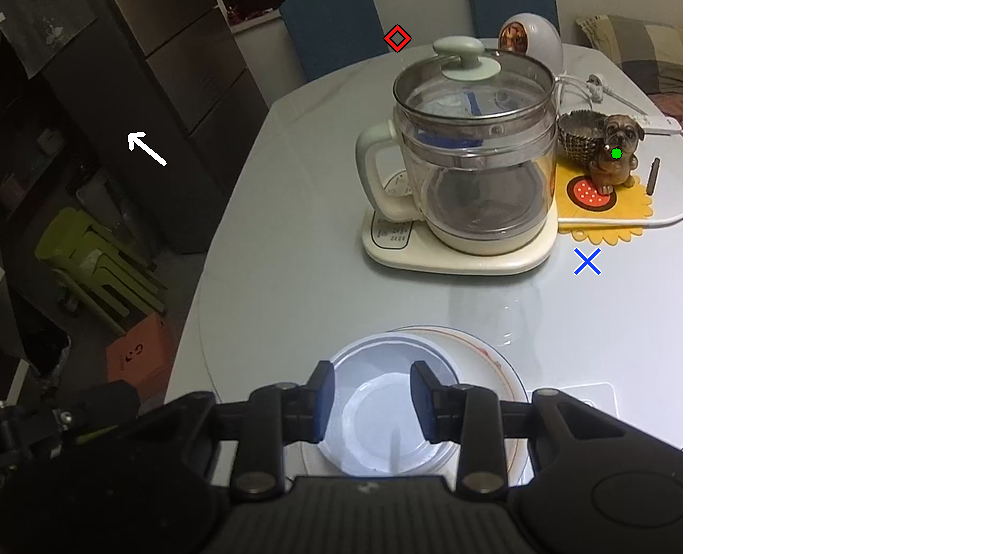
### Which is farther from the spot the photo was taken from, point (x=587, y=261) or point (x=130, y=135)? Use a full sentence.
Of point (x=587, y=261) and point (x=130, y=135), the one with the larger depth is point (x=130, y=135).

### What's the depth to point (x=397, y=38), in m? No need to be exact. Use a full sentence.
The depth at point (x=397, y=38) is 1.41 meters.

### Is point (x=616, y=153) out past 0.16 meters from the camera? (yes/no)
yes

